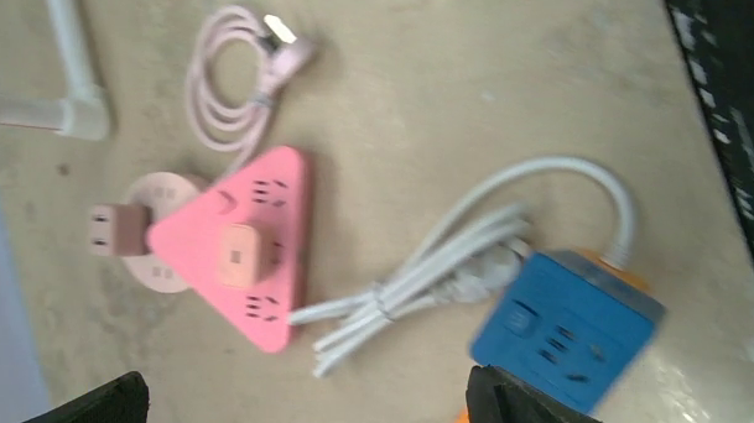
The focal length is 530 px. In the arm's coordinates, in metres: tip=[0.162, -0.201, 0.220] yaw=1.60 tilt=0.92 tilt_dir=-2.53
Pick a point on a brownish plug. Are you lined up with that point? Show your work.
Brownish plug: at (118, 228)
Going straight down, the gripper lands at: (478, 317)
Offset right in the picture ≈ -0.290 m
Offset up in the picture ≈ 0.038 m
Picture right, in the arm's axes = (cos(yaw), sin(yaw)) = (cos(1.60), sin(1.60)) = (-0.029, 1.000)
Picture up, in the arm's axes = (-sin(yaw), cos(yaw)) = (-1.000, -0.029)
Move = offset right × picture right + offset up × picture up = -0.290 × (-0.029, 1.000) + 0.038 × (-1.000, -0.029) = (-0.030, -0.291) m
Target = tip + move = (0.162, -0.201) + (-0.030, -0.291) = (0.132, -0.492) m
Length of the move = √((-0.030)² + (-0.291)²) = 0.293 m
Lined up (within 0.02 m)? 0.293 ≥ 0.02, so no
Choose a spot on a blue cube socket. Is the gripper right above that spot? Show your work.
Blue cube socket: at (566, 329)
Going straight down, the gripper lands at: (478, 317)
Offset right in the picture ≈ 0.039 m
Offset up in the picture ≈ -0.001 m
Picture right, in the arm's axes = (cos(yaw), sin(yaw)) = (cos(1.60), sin(1.60)) = (-0.029, 1.000)
Picture up, in the arm's axes = (-sin(yaw), cos(yaw)) = (-1.000, -0.029)
Move = offset right × picture right + offset up × picture up = 0.039 × (-0.029, 1.000) + (-0.001) × (-1.000, -0.029) = (0.000, 0.039) m
Target = tip + move = (0.162, -0.201) + (0.000, 0.039) = (0.162, -0.162) m
Length of the move = √(0.000² + 0.039²) = 0.039 m
Lined up (within 0.02 m)? 0.039 ≥ 0.02, so no
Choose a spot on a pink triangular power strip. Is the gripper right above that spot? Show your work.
Pink triangular power strip: at (289, 218)
Going straight down, the gripper lands at: (478, 317)
Offset right in the picture ≈ -0.163 m
Offset up in the picture ≈ 0.047 m
Picture right, in the arm's axes = (cos(yaw), sin(yaw)) = (cos(1.60), sin(1.60)) = (-0.029, 1.000)
Picture up, in the arm's axes = (-sin(yaw), cos(yaw)) = (-1.000, -0.029)
Move = offset right × picture right + offset up × picture up = -0.163 × (-0.029, 1.000) + 0.047 × (-1.000, -0.029) = (-0.042, -0.164) m
Target = tip + move = (0.162, -0.201) + (-0.042, -0.164) = (0.120, -0.365) m
Length of the move = √((-0.042)² + (-0.164)²) = 0.169 m
Lined up (within 0.02 m)? 0.169 ≥ 0.02, so no
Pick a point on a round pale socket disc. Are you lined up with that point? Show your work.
Round pale socket disc: at (157, 212)
Going straight down, the gripper lands at: (478, 317)
Offset right in the picture ≈ -0.294 m
Offset up in the picture ≈ 0.052 m
Picture right, in the arm's axes = (cos(yaw), sin(yaw)) = (cos(1.60), sin(1.60)) = (-0.029, 1.000)
Picture up, in the arm's axes = (-sin(yaw), cos(yaw)) = (-1.000, -0.029)
Move = offset right × picture right + offset up × picture up = -0.294 × (-0.029, 1.000) + 0.052 × (-1.000, -0.029) = (-0.043, -0.296) m
Target = tip + move = (0.162, -0.201) + (-0.043, -0.296) = (0.119, -0.497) m
Length of the move = √((-0.043)² + (-0.296)²) = 0.299 m
Lined up (within 0.02 m)? 0.299 ≥ 0.02, so no
